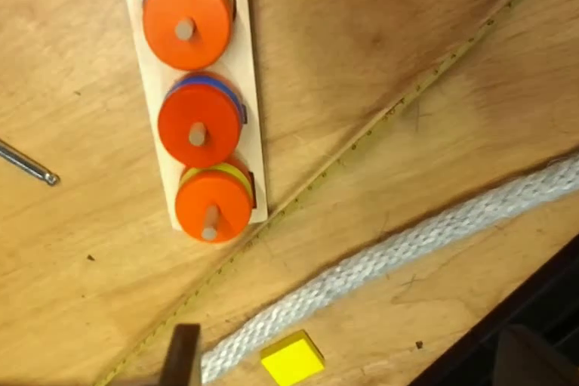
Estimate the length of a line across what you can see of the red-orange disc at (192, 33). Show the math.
True size ≈ 3.6 cm
Edges: (144, 33), (231, 33)
Size in pixels = 231 − 144 = 87 px
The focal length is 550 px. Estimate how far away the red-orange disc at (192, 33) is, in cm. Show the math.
Depth = focal length × true size ÷ size in pixels = 550 × 3.6 ÷ 87 = 22.8 cm
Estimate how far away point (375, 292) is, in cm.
33.9
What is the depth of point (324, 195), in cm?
30.9
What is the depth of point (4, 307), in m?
0.348
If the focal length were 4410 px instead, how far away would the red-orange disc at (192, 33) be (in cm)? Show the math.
Depth = focal length × true size ÷ size in pixels = 4410 × 3.6 ÷ 87 = 182.5 cm
